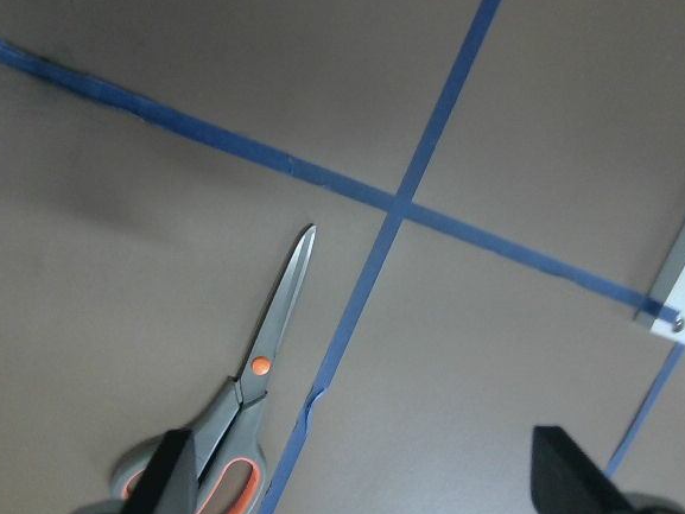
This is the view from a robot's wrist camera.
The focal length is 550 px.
Q: At what distance from the camera does the scissors near (224, 435) appear?
Options: 55.5 centimetres | 30.6 centimetres | 100.6 centimetres
A: 30.6 centimetres
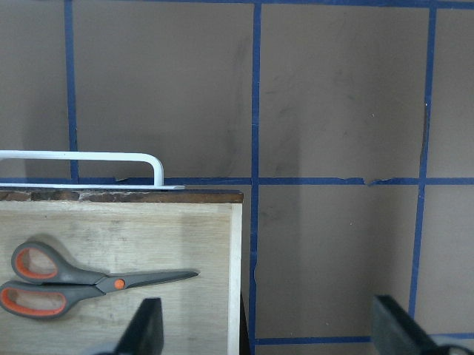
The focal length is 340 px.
Q: At what distance from the camera does the handle near (25, 299) appear?
Options: 35.4 centimetres | 63.0 centimetres
A: 35.4 centimetres
